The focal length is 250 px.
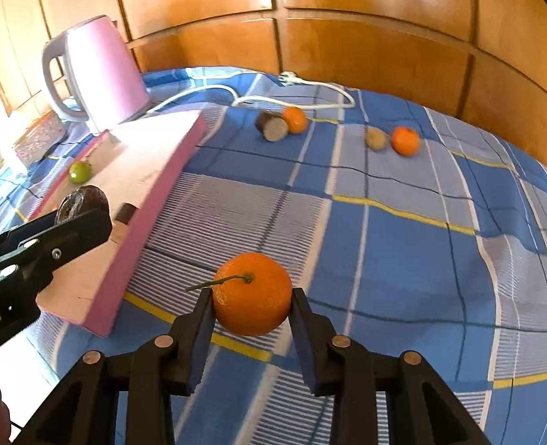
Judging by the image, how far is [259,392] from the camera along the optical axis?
0.119 metres

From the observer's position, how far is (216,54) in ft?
1.413

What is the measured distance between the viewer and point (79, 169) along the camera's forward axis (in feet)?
0.827

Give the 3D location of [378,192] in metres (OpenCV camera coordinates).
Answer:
(0.106, -0.030, 0.231)

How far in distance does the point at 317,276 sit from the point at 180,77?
0.525 meters

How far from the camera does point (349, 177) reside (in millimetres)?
247

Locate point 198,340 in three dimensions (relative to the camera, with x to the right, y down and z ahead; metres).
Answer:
(-0.026, 0.042, 0.078)

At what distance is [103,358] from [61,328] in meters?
0.155

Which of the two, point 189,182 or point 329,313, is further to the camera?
point 189,182

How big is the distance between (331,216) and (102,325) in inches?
8.00

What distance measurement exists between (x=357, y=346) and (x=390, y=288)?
0.107 metres

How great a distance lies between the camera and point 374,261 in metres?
0.180

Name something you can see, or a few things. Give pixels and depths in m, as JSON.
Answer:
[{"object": "small brownish fruit", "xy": [376, 138], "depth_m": 0.272}, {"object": "orange", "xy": [253, 298], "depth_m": 0.098}, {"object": "blue checked cloth", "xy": [417, 237], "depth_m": 0.193}]

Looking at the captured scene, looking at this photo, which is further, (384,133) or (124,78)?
(124,78)

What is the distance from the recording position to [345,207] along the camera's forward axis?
21.9 cm

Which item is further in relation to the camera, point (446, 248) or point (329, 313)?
point (446, 248)

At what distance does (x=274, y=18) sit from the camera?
354 millimetres

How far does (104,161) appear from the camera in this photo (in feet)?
0.971
